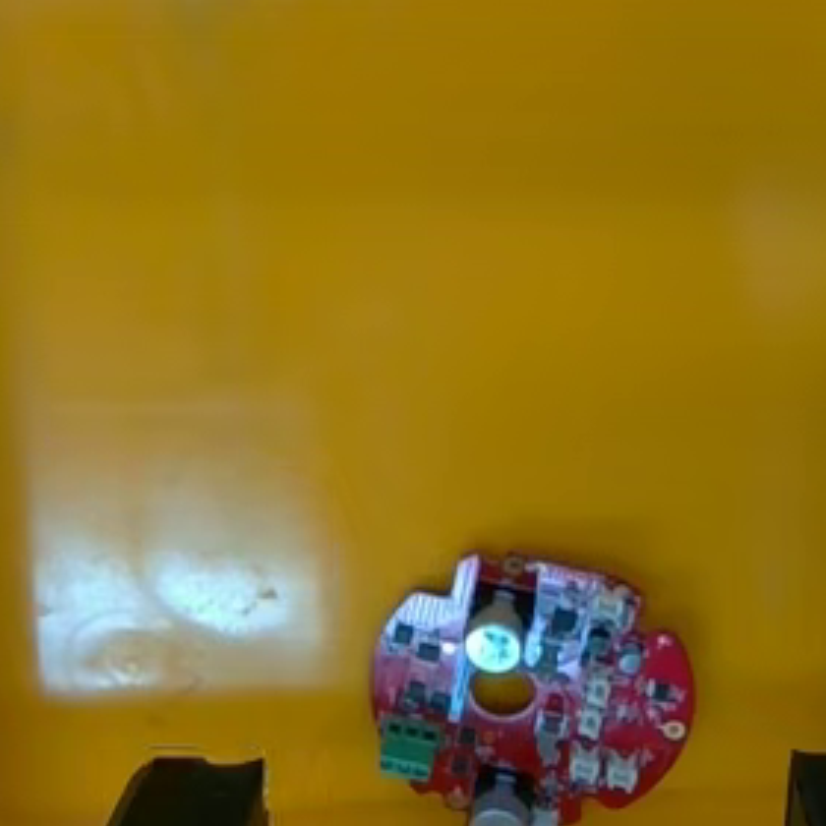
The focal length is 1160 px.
Can the hand, opened 50 millimetres, get around the circuit board? Write 1 for yes and 0 for no. 0
how far away is the circuit board from the camera in this shot Approx. 327 millimetres.
